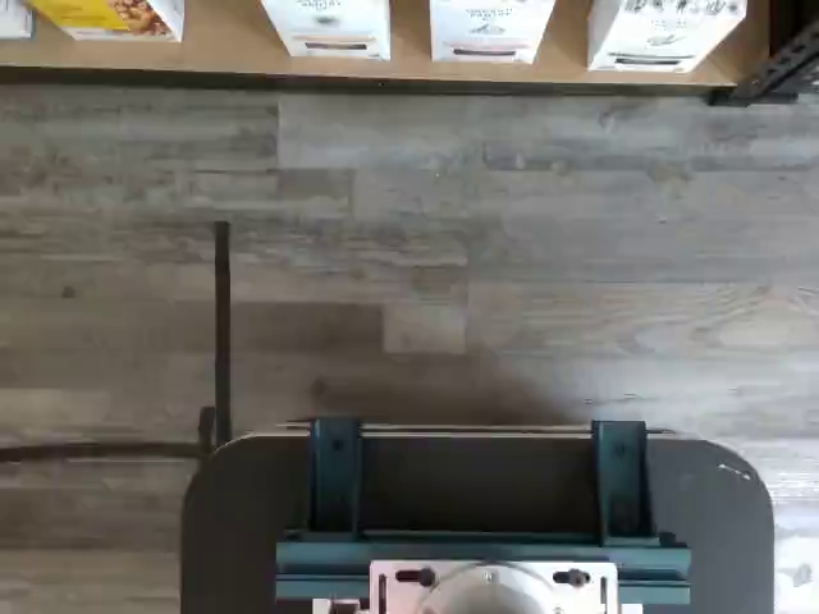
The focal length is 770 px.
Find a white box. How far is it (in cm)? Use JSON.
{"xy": [635, 35], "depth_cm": 79.0}
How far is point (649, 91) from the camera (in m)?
0.96
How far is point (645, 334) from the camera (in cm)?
99.0
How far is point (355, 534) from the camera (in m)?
0.62
